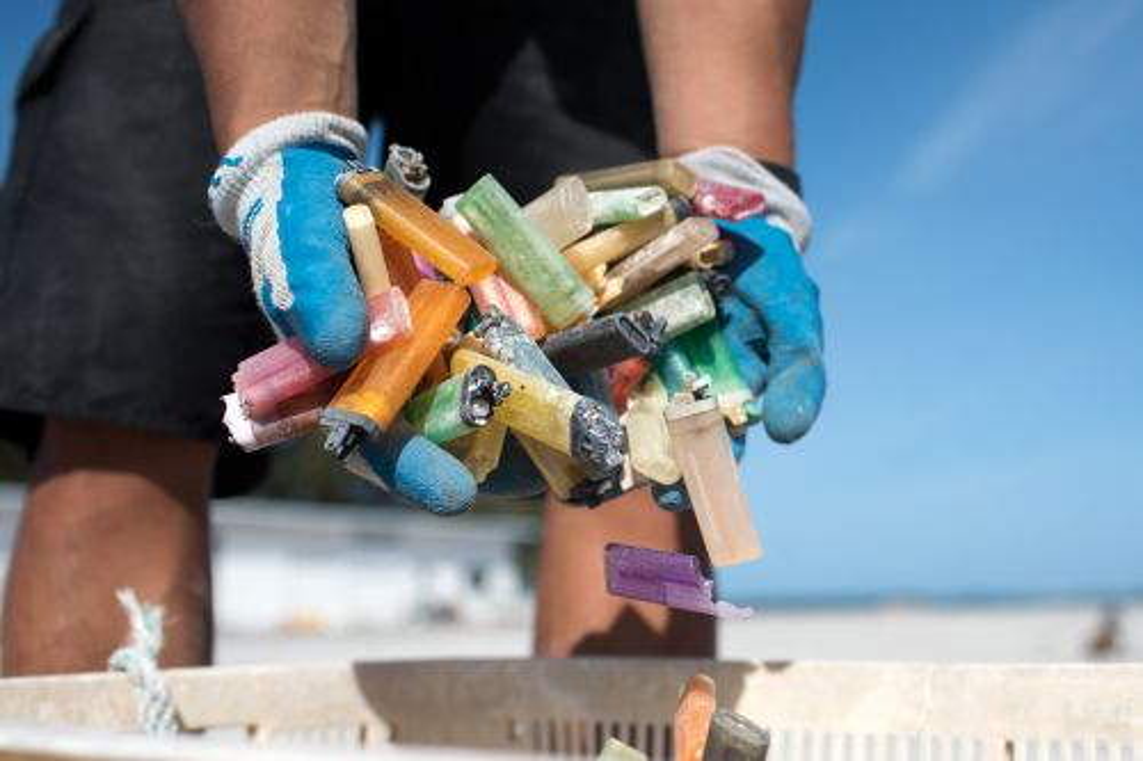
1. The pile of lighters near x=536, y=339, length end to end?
About 0.207 meters.
